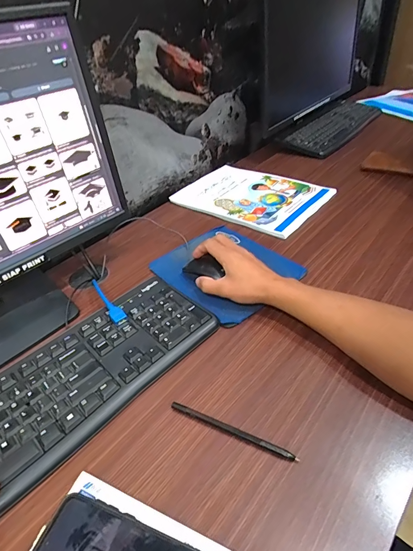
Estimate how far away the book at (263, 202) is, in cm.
74.8
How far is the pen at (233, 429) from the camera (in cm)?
35.1
